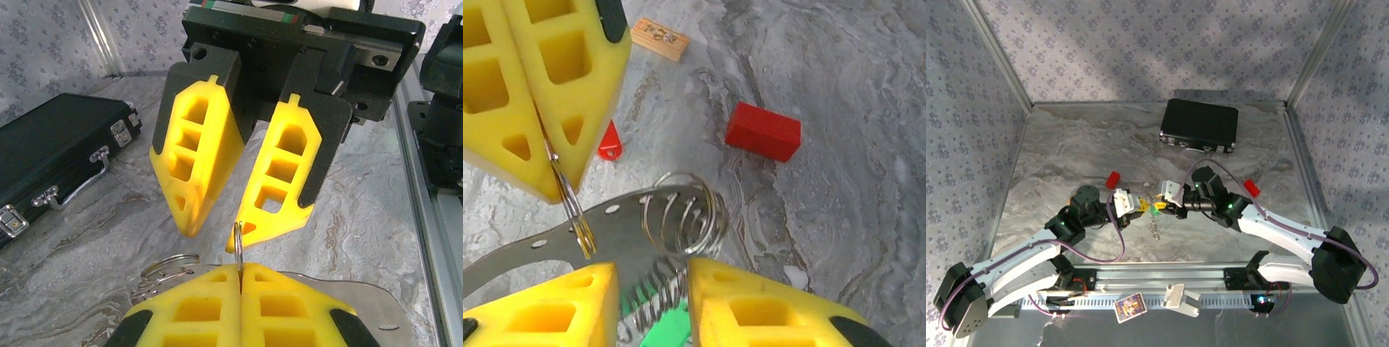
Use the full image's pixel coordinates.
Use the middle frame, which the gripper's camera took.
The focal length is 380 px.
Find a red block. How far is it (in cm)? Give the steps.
Pixel: (763, 132)
Endpoints: (729, 121), (800, 145)
Apparent size = √((800 − 729)² + (145 − 121)²) = 75 px
Real size ≈ 6.4 cm
Distance from the camera = focal length × real size / apparent size = 380 × 6.4 / 75 = 32.4 cm
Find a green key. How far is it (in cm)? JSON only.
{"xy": [662, 346], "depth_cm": 23.5}
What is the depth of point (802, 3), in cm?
53.4
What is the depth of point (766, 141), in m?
0.33
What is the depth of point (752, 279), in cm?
7.8
